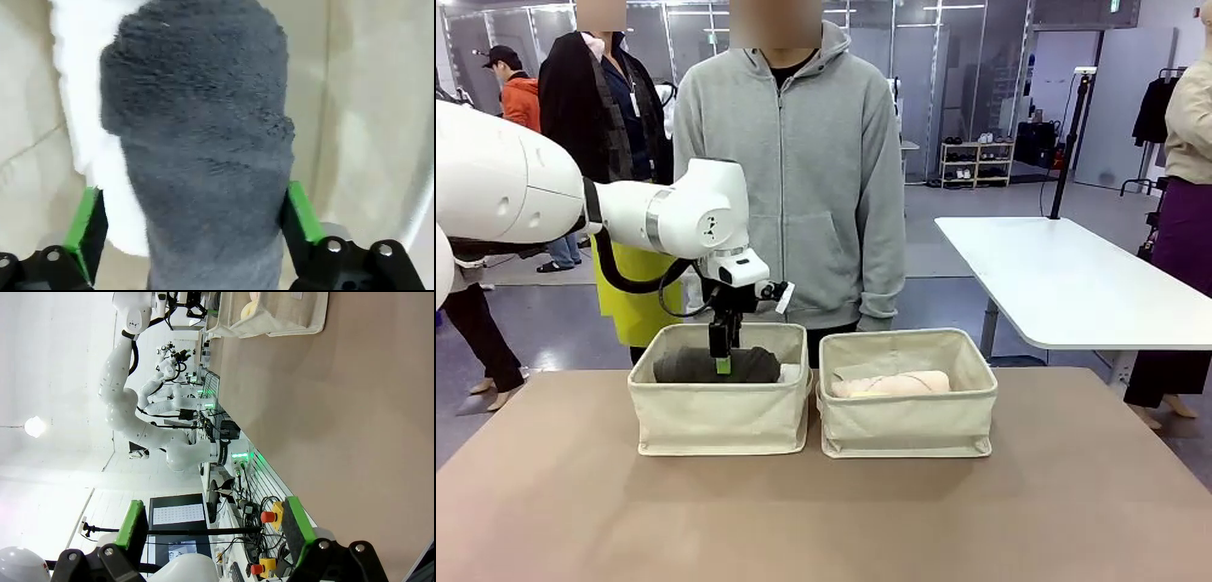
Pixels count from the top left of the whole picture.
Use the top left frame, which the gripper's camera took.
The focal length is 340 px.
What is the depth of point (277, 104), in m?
0.111
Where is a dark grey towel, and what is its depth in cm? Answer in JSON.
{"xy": [201, 153], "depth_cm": 10.4}
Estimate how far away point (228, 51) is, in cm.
9.9
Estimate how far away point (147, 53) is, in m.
0.099
